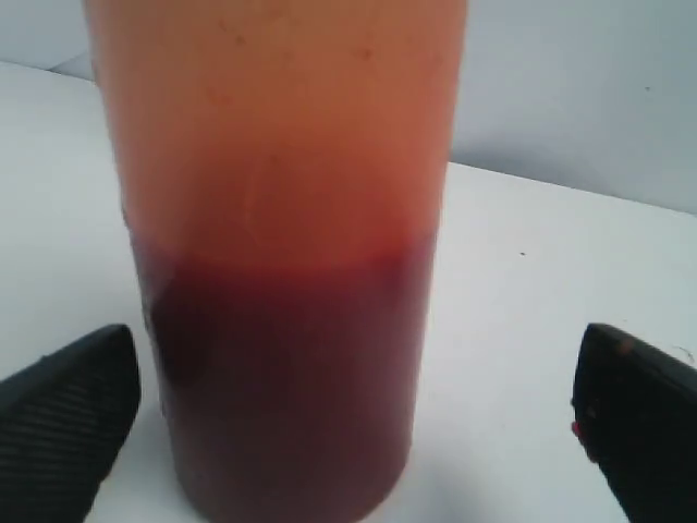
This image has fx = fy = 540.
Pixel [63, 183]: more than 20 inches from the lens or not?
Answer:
nope
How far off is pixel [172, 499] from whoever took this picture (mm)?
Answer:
The depth is 151 millimetres.
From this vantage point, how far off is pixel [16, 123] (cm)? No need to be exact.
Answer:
I'd estimate 42 centimetres.
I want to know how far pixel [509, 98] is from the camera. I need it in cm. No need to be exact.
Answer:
40 centimetres from the camera.
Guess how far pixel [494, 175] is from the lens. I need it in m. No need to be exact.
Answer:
Roughly 0.41 metres from the viewpoint.
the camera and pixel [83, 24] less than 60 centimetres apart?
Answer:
yep
